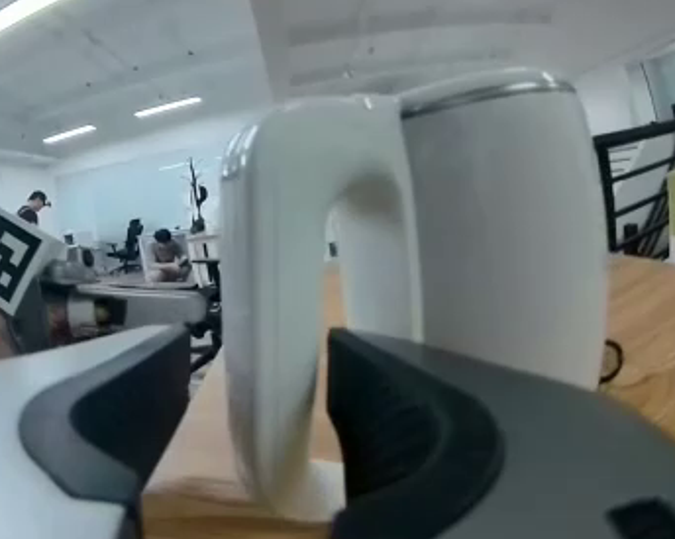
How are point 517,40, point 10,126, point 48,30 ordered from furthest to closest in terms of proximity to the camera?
point 517,40 → point 10,126 → point 48,30

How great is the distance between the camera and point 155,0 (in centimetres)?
217.8

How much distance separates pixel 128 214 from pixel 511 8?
902.7 cm

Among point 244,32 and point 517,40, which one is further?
point 517,40

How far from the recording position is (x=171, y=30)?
286.7cm

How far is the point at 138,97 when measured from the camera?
4.342 m

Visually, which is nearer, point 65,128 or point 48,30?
point 48,30

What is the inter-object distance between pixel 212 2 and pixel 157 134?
3456 millimetres

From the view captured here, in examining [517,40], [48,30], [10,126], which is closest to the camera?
[48,30]

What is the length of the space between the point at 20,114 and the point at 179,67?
389.8cm

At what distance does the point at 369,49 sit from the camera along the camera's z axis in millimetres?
4801

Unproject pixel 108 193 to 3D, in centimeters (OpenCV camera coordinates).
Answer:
(-493.0, -143.8, 505.9)

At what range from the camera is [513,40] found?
5358mm

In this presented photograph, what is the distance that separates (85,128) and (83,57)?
2.169 m

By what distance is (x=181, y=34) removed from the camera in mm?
3053

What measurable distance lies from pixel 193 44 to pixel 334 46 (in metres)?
2.628

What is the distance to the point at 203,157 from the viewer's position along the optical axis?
5.349m

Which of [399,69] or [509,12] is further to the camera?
[399,69]

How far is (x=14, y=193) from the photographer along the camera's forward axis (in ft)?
12.842

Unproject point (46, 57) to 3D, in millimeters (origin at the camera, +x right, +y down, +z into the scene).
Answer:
(-4256, -2949, 2235)

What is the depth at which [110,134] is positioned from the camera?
4.807 metres

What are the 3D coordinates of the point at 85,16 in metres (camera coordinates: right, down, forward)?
(-3.037, -3.036, 1.885)

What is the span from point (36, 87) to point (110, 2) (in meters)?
2.740
